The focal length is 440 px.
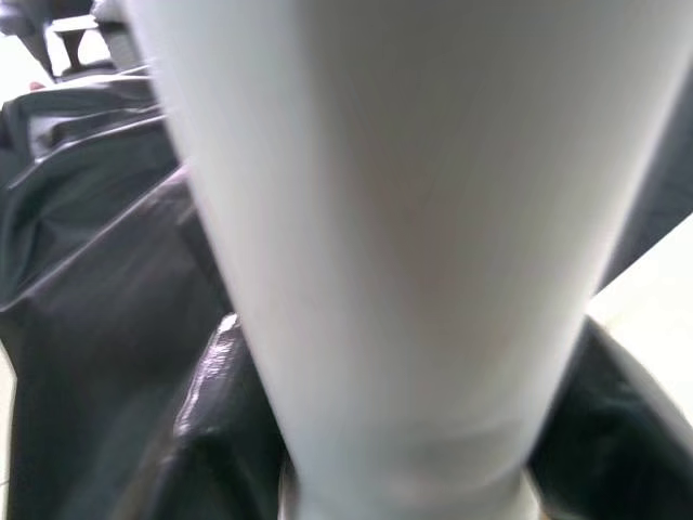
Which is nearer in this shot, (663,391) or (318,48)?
(318,48)

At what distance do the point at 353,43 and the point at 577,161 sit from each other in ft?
0.09

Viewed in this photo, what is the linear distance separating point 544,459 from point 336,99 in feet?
0.18

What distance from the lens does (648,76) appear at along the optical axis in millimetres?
46

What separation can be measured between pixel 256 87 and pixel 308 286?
0.02 m

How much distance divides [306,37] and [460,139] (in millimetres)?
18

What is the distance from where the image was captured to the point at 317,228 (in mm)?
50

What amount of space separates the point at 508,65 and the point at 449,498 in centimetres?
5.5

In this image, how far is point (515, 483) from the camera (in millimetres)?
64

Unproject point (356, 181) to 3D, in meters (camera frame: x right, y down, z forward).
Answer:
(0.001, -0.008, 0.046)

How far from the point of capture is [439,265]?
2.04 inches

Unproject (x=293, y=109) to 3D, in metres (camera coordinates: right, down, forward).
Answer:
(-0.005, -0.015, 0.044)

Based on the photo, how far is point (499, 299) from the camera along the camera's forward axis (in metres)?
0.06

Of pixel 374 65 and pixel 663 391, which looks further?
pixel 663 391

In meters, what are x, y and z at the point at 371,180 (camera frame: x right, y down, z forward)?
(0.003, -0.008, 0.046)

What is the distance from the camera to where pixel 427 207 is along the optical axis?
4.8cm

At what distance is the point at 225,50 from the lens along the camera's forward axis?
43mm

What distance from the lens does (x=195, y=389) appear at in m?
0.06

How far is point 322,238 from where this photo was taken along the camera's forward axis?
0.05m
